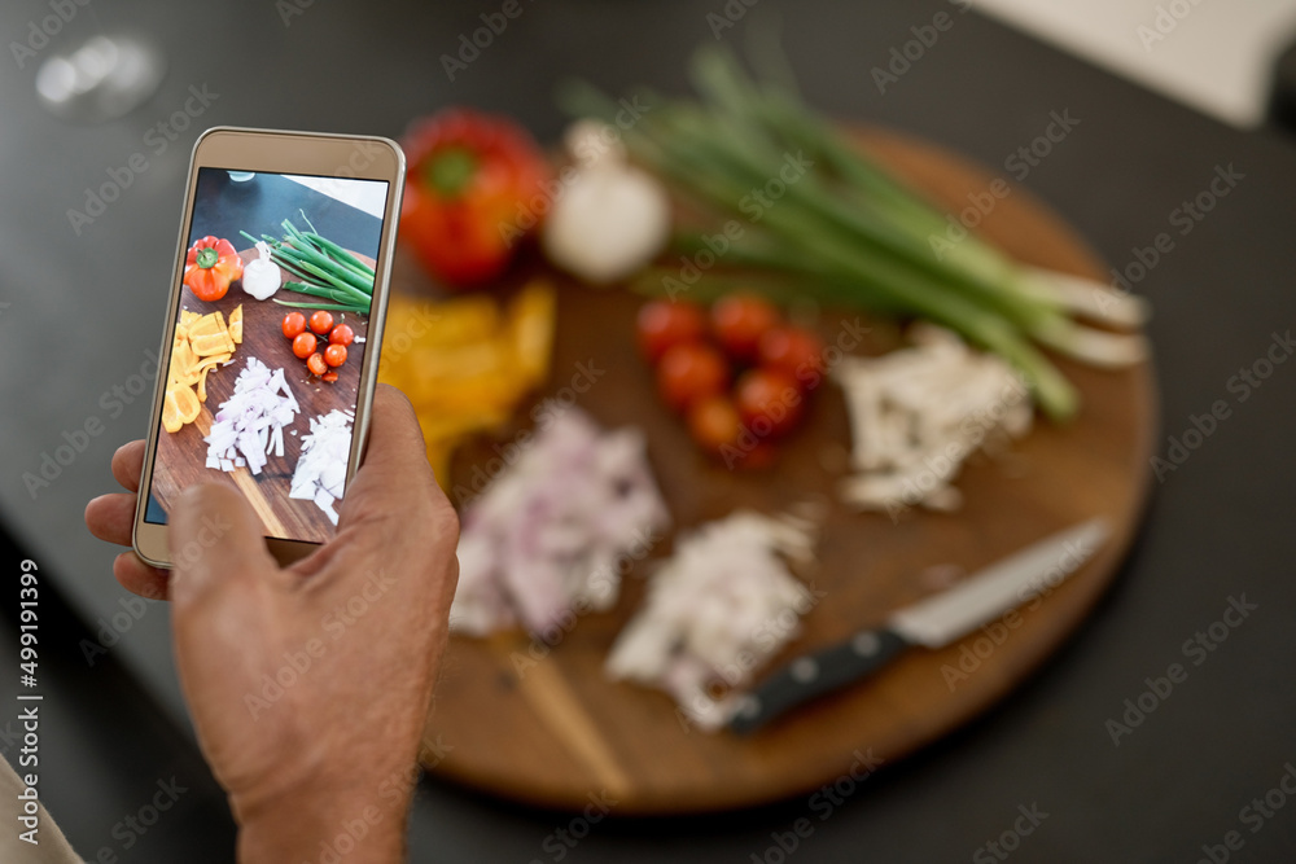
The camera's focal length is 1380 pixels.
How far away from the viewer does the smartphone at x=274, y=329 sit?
The smartphone at x=274, y=329 appears at a camera distance of 433 mm.
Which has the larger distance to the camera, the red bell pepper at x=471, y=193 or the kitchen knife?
Comparing how far the red bell pepper at x=471, y=193 and the kitchen knife are from the camera, the farther is the red bell pepper.
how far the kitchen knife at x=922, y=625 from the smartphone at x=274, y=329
The segment joining the kitchen knife at x=922, y=625 and the smartphone at x=274, y=329 has a length of 332 mm.
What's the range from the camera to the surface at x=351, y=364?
Along the camera's viewing axis, the surface at x=351, y=364 is 432 mm out.
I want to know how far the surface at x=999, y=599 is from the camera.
The camera sees the surface at x=999, y=599 at a depth of 631 mm.
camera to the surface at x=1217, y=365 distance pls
The surface at x=1217, y=365 lies at roughly 721 mm from the camera.
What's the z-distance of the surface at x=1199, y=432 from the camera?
The surface at x=1199, y=432 sits 701 mm from the camera.
